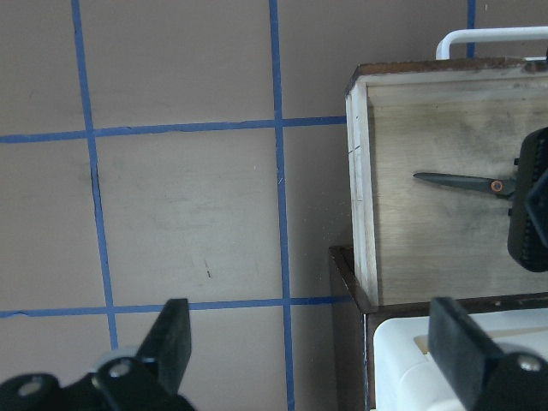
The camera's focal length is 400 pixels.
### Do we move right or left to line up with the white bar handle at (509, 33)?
Right.

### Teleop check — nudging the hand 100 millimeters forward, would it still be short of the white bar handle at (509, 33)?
Yep.

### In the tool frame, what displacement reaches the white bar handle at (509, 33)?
Right: 188 millimeters, then up: 148 millimeters, then forward: 239 millimeters.

